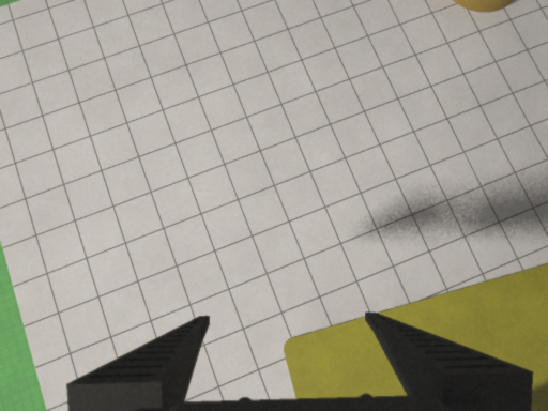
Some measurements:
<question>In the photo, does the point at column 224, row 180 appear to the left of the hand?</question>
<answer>Yes</answer>
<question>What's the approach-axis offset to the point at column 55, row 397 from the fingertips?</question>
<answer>About 9.5 cm</answer>
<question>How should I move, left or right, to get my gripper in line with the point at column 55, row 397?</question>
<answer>Left</answer>
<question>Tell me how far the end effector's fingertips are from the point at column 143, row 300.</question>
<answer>About 16.7 cm</answer>
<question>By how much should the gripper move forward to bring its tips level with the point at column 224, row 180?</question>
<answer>About 13.6 cm</answer>
